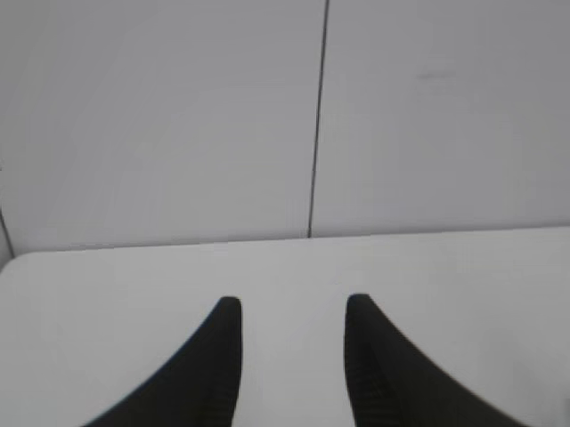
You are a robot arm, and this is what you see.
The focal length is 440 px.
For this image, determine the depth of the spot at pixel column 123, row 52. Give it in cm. 45
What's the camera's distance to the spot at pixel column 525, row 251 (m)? 0.59
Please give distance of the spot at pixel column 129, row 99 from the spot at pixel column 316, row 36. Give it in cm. 21
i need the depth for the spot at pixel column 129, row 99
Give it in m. 0.48
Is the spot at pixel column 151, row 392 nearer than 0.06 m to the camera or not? Nope
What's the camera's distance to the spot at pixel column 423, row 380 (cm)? 8
